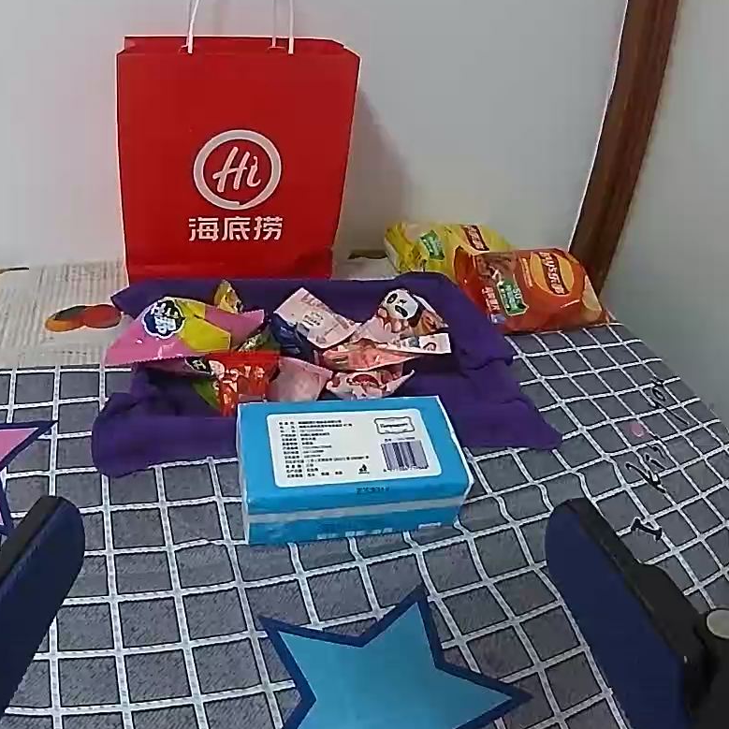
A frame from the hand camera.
Q1. Give your best guess for how wide the blue box is.
[a] 30.1 centimetres
[b] 20.7 centimetres
[c] 14.3 centimetres
[d] 9.8 centimetres
A1. [d] 9.8 centimetres

Q2. Tell me: the purple cloth or the blue star sticker, which is nearer the camera?
[a] the blue star sticker
[b] the purple cloth
A2. [a] the blue star sticker

Q3. How far is the blue box @ 327,469 from the purple cloth @ 155,423?
[a] 13.6 centimetres
[b] 21.7 centimetres
A3. [a] 13.6 centimetres

Q4. Which is farther out, the blue box or the red paper bag @ 233,131?
[a] the blue box
[b] the red paper bag
A4. [b] the red paper bag

